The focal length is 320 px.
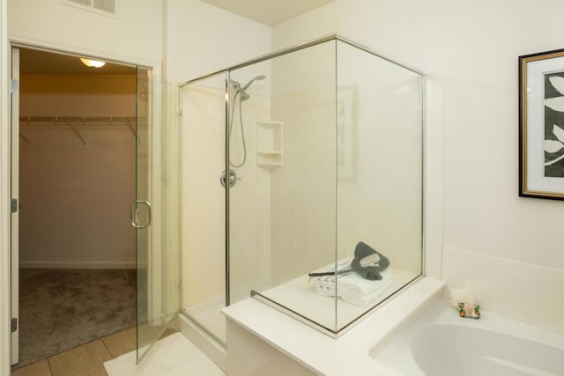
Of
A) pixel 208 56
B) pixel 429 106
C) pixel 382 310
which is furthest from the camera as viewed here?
pixel 208 56

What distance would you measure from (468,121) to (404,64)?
505 mm

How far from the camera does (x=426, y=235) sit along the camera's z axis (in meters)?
2.07

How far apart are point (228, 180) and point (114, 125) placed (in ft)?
8.38

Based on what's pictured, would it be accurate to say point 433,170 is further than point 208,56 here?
No

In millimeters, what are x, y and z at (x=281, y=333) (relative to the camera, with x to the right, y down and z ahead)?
(-2, 683, 1493)

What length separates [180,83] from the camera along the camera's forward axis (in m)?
2.45

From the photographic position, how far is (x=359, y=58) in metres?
1.66

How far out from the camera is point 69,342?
90.1 inches

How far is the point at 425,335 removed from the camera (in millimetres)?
1688

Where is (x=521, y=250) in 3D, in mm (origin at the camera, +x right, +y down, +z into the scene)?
(1290, 337, 1714)

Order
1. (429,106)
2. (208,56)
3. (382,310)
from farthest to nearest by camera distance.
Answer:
(208,56) → (429,106) → (382,310)

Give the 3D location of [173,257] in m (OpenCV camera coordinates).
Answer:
(-0.84, 0.54, 2.46)

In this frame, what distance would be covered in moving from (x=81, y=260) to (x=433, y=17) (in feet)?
14.6

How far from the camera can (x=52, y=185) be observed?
394 cm

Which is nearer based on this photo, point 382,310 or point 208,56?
point 382,310

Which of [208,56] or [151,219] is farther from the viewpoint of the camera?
[208,56]

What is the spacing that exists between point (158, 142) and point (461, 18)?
6.81 feet

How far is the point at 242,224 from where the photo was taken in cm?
229

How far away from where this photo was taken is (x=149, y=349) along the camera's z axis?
216cm

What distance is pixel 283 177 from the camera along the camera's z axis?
212 centimetres

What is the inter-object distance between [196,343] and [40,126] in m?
3.41

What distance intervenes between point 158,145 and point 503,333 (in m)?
2.38
